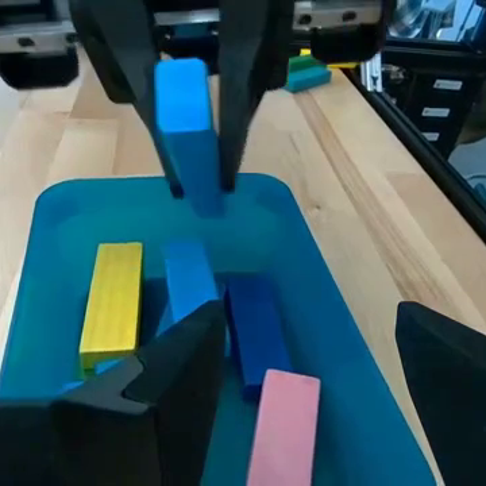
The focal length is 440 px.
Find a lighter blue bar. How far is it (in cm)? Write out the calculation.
Pixel: (185, 281)
Endpoints: (167, 284), (210, 270)
Span in the image = sqrt((210 - 167)^2 + (284 - 270)^2) = 45 px
Real span: about 2.2 cm
Distance from the camera = focal length * real span / span in the image = 440 * 2.2 / 45 = 21.5 cm
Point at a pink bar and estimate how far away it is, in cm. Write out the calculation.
Pixel: (281, 421)
Endpoints: (256, 427), (316, 433)
Span in the image = sqrt((316 - 256)^2 + (433 - 427)^2) = 60 px
Real span: about 2.4 cm
Distance from the camera = focal length * real span / span in the image = 440 * 2.4 / 60 = 17.6 cm
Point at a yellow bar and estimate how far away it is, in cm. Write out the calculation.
Pixel: (112, 300)
Endpoints: (87, 306), (141, 310)
Span in the image = sqrt((141 - 87)^2 + (310 - 306)^2) = 54 px
Real span: about 2.3 cm
Distance from the camera = focal length * real span / span in the image = 440 * 2.3 / 54 = 18.7 cm
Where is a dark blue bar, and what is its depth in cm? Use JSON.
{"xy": [255, 331], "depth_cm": 22.5}
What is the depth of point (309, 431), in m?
0.17
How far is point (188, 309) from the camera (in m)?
0.20
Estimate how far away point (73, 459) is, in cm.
3.8
